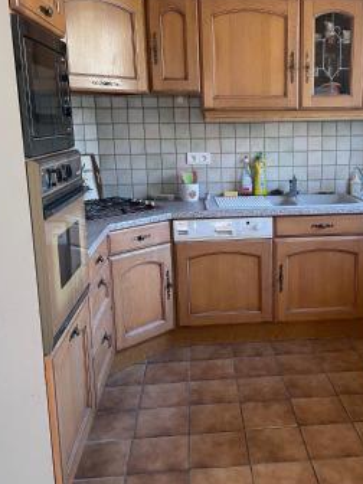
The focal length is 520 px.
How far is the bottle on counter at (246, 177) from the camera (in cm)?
342.5
